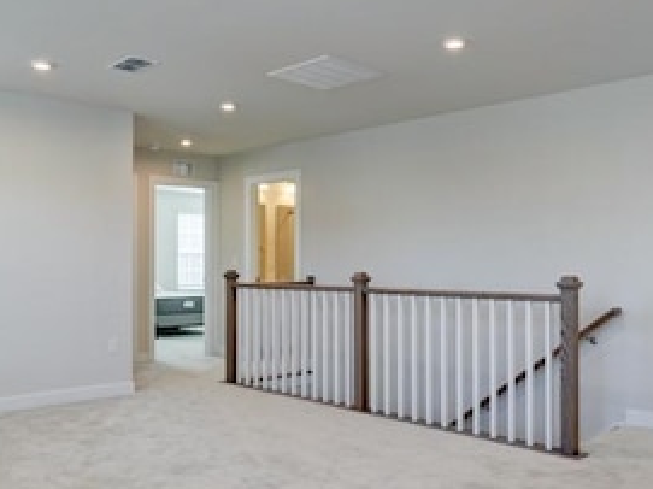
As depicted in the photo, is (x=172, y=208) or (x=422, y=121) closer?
(x=422, y=121)

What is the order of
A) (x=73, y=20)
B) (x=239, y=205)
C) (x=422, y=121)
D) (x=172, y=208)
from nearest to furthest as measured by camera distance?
(x=73, y=20)
(x=422, y=121)
(x=239, y=205)
(x=172, y=208)

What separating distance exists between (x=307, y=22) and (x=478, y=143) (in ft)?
8.51

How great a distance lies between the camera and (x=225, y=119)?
254 inches

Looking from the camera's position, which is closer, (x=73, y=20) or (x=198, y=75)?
(x=73, y=20)

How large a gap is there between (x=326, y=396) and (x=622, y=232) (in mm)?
2579

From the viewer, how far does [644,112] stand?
511 cm

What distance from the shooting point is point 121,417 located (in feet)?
16.6

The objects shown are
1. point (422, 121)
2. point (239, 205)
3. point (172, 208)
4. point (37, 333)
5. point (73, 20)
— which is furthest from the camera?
point (172, 208)

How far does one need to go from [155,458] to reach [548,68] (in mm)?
3607

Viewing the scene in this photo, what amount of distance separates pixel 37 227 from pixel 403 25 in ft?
10.8

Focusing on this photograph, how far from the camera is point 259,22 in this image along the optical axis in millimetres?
3923

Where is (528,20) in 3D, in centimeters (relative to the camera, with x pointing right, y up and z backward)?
(110, 122, -395)

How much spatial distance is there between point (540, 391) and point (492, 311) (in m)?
1.32

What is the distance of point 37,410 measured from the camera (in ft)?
17.2

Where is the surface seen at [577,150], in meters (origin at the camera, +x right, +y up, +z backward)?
(1.90, 0.71, -5.46)

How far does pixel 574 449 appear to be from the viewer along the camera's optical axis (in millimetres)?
4108

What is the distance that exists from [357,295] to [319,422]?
106 centimetres

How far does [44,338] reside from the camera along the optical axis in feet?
18.1

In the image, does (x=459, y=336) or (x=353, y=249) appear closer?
(x=459, y=336)

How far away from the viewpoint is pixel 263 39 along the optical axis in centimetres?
422

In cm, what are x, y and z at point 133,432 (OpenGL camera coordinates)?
(-130, -127, -462)

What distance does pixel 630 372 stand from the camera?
5075 mm
